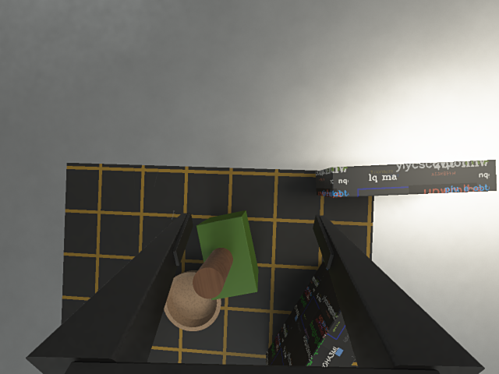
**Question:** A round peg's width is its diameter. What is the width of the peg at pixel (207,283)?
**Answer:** About 0.023 m.

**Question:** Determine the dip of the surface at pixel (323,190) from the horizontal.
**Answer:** About 90 deg.

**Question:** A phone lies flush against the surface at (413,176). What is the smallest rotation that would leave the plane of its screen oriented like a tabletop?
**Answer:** About 0 deg.

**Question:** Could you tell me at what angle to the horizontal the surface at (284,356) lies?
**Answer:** About 90 deg.

